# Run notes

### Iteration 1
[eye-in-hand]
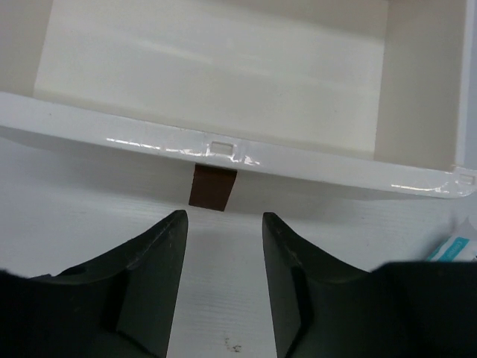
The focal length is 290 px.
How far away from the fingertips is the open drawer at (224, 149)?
Distance is 40 millimeters.

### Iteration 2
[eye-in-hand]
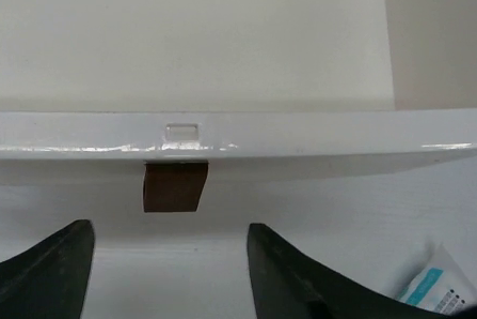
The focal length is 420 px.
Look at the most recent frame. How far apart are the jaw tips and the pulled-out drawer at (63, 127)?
About 56 millimeters from the pulled-out drawer at (63, 127).
